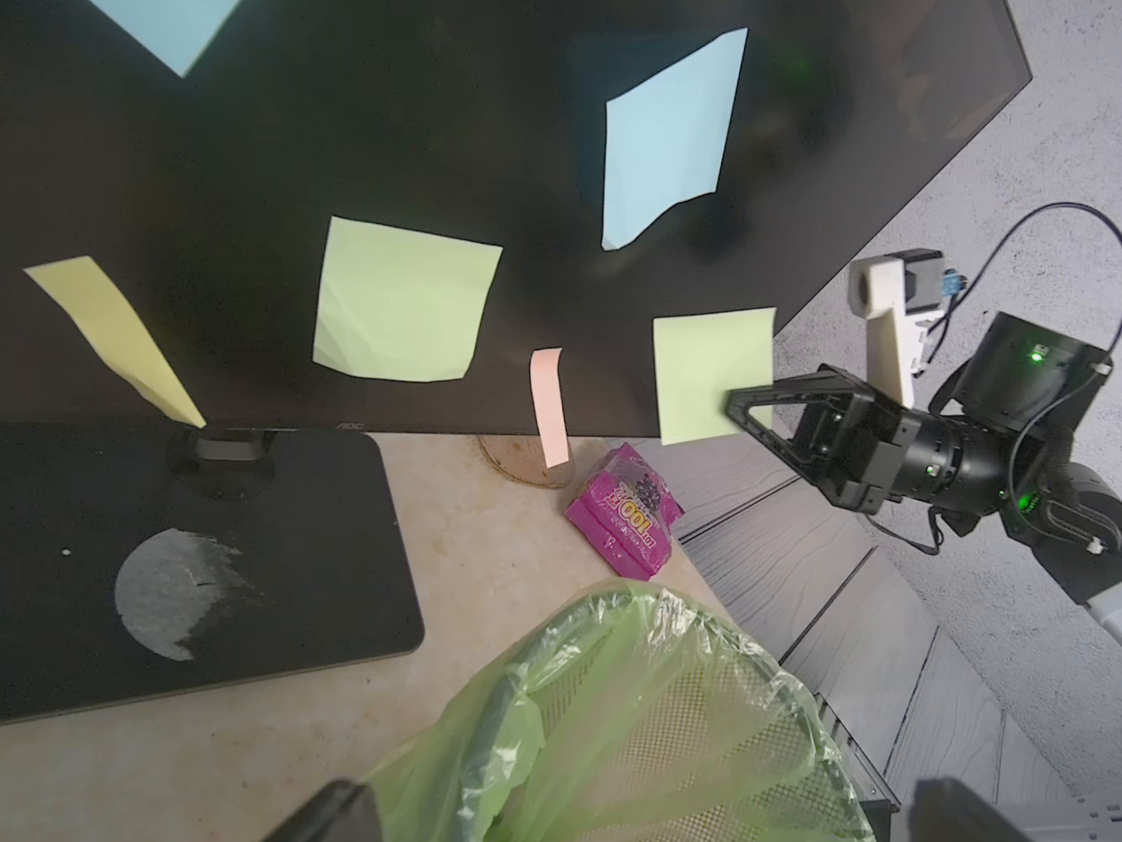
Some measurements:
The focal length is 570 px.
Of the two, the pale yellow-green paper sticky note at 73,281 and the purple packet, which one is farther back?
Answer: purple packet
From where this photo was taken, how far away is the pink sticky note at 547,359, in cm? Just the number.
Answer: 36.2
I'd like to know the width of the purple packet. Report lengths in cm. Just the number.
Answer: 13.9
